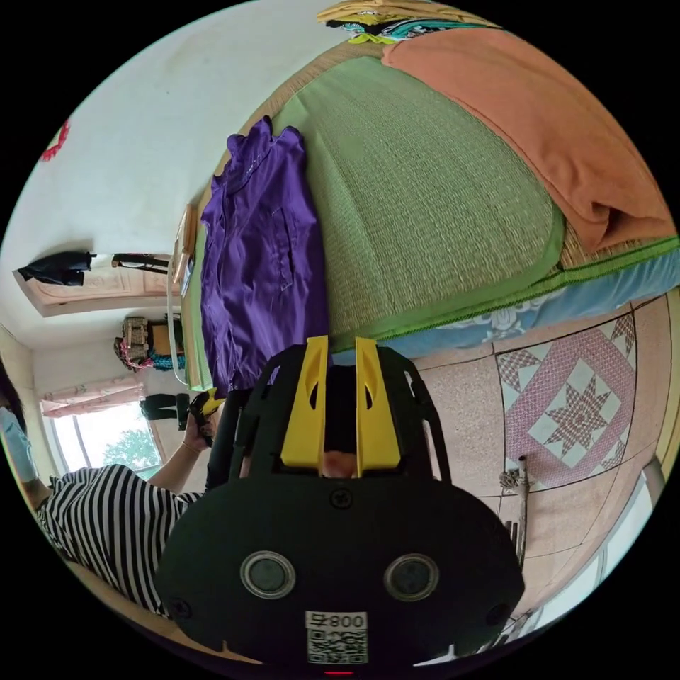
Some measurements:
3D dist the spot at pixel (328, 224) to the spot at pixel (166, 343) (mm):
2968
the spot at pixel (209, 367) depth (from camera) (mm):
577
real distance the spot at pixel (303, 188) to the spot at pixel (359, 198) (mm):
123
the spot at pixel (303, 188) distance to camera (mm):
269
the spot at pixel (359, 198) depth estimate (mm):
222
lens-to-spot at pixel (436, 236) distance (mm):
178
the spot at pixel (166, 343) distance to camera (mm):
2042
depth to the spot at pixel (426, 185) (mm):
172
